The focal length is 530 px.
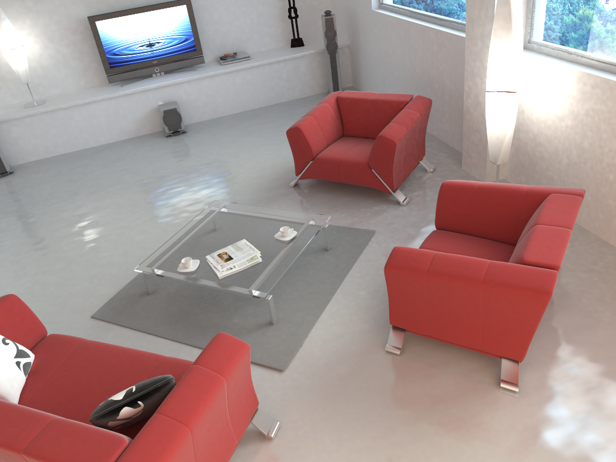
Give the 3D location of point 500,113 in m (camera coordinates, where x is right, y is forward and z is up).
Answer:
(1.52, 4.21, 0.92)

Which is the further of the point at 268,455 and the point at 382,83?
the point at 382,83

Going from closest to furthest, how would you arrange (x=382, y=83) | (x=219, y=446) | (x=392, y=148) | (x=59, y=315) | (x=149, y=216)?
(x=219, y=446)
(x=59, y=315)
(x=392, y=148)
(x=149, y=216)
(x=382, y=83)

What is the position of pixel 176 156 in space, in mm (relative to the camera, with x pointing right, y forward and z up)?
(-1636, 6641, 925)

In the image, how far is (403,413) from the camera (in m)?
2.99

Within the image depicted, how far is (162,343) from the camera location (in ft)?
12.3

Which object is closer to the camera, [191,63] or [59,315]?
[59,315]

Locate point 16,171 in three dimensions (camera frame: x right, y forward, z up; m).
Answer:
(-3.79, 6.93, 0.78)

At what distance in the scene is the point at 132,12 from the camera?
7.04 m

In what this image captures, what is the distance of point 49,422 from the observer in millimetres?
2312

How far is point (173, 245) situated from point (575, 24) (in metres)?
3.48

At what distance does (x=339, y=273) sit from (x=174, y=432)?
216 cm

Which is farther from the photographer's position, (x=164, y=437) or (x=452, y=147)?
(x=452, y=147)

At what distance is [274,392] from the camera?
127 inches

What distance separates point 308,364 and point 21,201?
4399 mm

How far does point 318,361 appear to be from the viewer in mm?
3403

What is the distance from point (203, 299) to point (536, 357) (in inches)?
93.1

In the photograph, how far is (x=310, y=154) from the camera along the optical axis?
5.16 m

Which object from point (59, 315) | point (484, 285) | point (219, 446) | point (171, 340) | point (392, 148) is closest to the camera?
point (219, 446)

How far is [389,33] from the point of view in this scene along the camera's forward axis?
6.52 m

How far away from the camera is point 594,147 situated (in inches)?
155

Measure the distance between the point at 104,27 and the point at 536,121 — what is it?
5549 millimetres

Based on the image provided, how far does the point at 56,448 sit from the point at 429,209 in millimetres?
3550
